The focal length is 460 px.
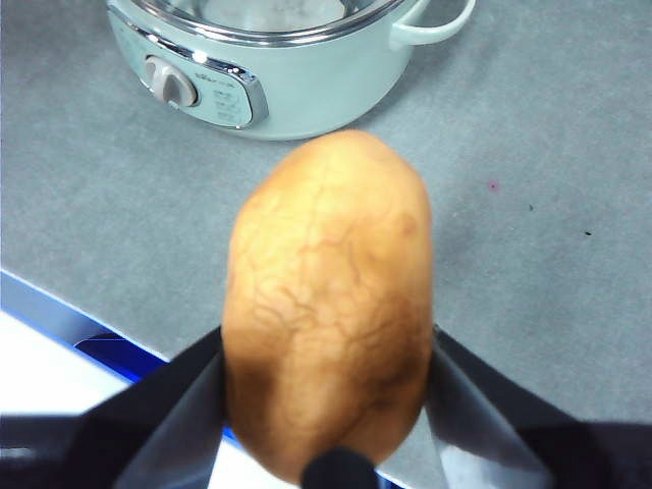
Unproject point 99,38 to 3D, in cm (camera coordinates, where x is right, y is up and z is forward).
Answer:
(-21.2, 18.6, 41.7)

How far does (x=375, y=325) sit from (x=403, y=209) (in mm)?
26

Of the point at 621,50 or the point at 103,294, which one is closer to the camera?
the point at 103,294

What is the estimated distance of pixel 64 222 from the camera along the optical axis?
1.218 feet

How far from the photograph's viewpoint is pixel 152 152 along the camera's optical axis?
0.393 meters

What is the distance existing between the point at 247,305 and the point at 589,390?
368 mm

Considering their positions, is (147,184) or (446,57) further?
(446,57)

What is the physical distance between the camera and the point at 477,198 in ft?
1.327

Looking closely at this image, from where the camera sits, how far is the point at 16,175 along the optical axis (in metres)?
0.378

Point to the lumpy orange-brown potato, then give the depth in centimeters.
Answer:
[328,307], 8.9 centimeters

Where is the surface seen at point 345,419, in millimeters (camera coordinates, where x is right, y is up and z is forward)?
(2, -34, 89)

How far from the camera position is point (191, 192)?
386 millimetres

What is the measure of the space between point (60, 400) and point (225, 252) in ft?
0.524

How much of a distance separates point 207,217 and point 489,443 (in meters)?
0.328

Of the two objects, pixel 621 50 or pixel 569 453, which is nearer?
pixel 569 453

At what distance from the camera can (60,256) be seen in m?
0.364

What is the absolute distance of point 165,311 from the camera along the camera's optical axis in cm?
36.0

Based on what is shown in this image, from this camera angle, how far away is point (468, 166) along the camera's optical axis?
41.2 cm
